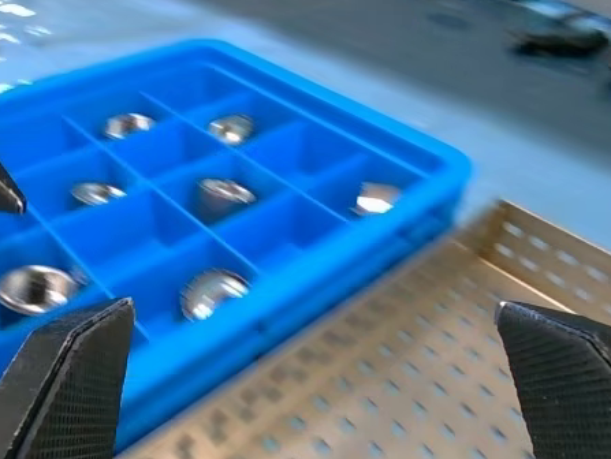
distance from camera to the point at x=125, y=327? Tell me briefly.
The point at x=125, y=327 lies at roughly 9.0 cm from the camera.
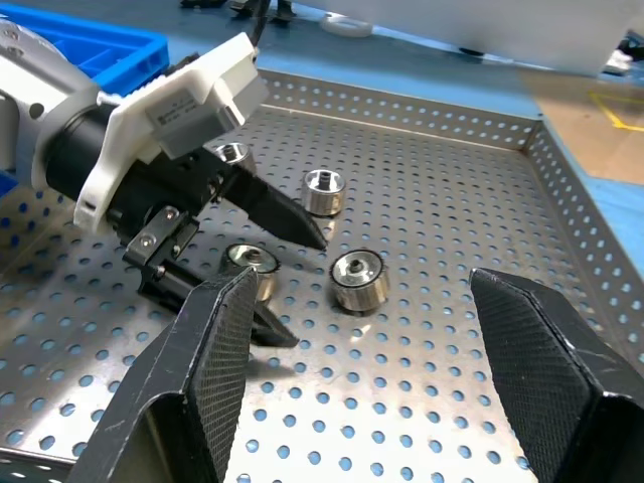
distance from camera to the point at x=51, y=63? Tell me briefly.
The point at x=51, y=63 lies at roughly 18.1 cm from the camera.
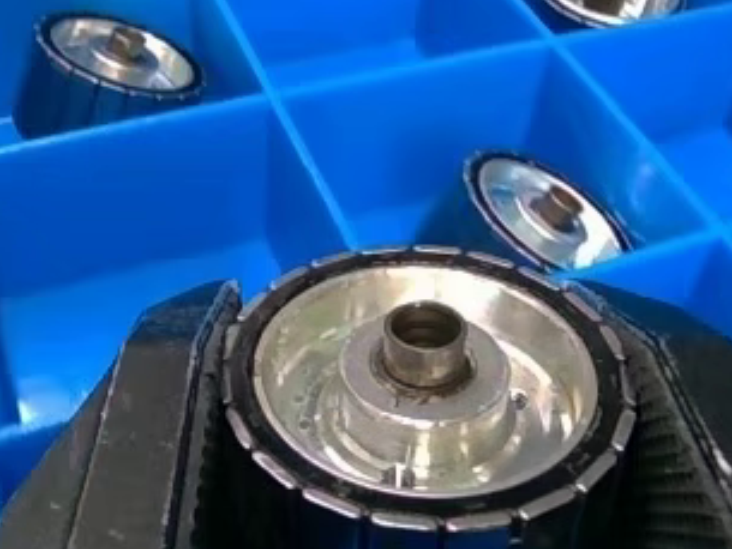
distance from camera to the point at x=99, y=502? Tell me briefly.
The point at x=99, y=502 lies at roughly 6.3 cm from the camera.
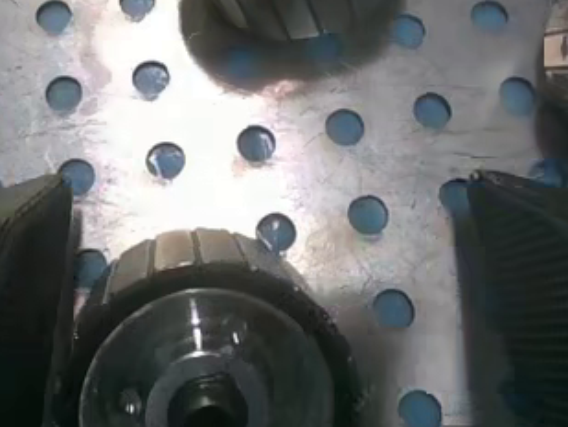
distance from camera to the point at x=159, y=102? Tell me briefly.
The point at x=159, y=102 lies at roughly 11.8 cm from the camera.
